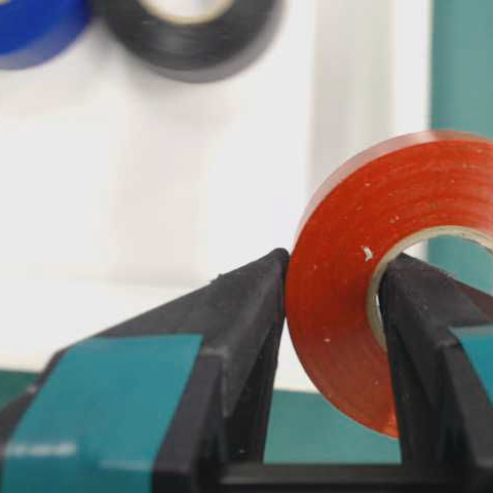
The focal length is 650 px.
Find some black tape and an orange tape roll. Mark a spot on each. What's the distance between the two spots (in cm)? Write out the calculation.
Black tape: at (214, 48), depth ≈ 22.9 cm
Orange tape roll: at (423, 185), depth ≈ 12.8 cm
Difference in the image plane ≈ 8.0 cm
Depth difference = 22.9 - 12.8 = 10.1 cm
Total distance = √(difference in the image plane² + depth difference²) = √(8.0² + 10.1²) = 12.9 cm
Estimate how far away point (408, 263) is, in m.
0.130
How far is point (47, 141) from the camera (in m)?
0.251
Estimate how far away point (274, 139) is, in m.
0.246
